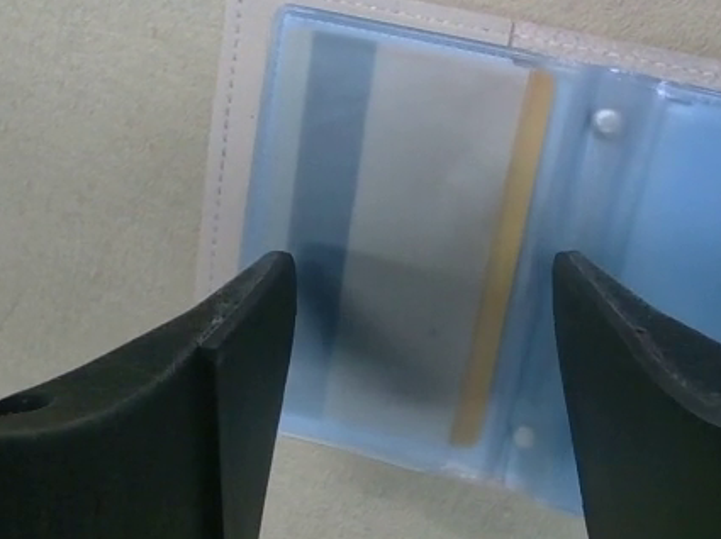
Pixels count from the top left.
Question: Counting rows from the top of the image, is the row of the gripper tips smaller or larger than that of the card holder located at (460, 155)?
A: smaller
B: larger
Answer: B

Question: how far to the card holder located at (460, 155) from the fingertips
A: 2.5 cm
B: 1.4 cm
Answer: A

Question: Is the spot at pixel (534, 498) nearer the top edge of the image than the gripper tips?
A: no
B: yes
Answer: A

